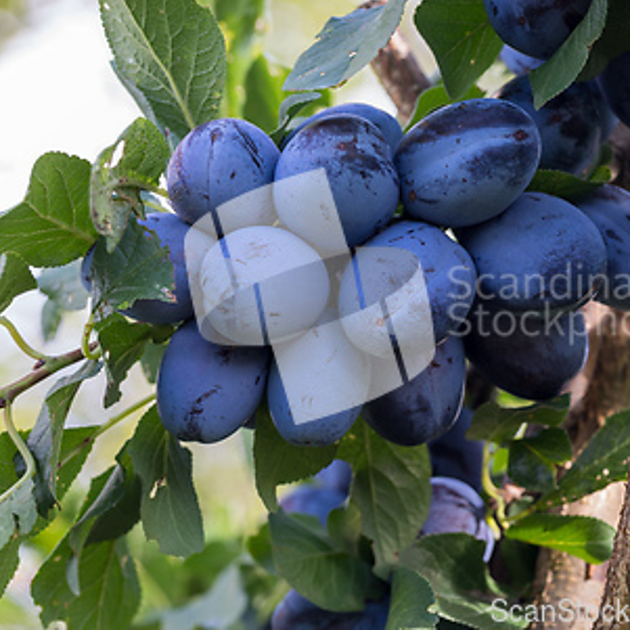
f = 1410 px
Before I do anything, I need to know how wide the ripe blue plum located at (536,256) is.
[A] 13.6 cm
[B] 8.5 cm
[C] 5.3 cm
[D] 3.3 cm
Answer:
[D] 3.3 cm
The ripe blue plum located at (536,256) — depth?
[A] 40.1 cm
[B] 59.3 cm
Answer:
[A] 40.1 cm
